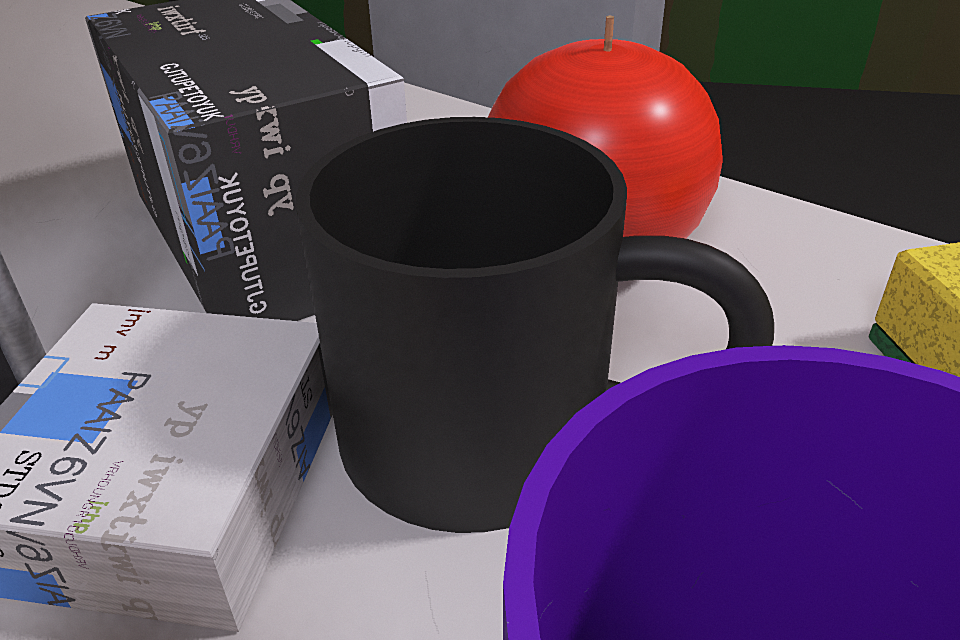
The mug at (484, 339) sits 16.4 cm from the camera.
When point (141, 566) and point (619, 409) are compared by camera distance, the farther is point (141, 566).
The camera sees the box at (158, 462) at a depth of 18.3 cm.
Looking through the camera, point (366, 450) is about 19.7 cm away.
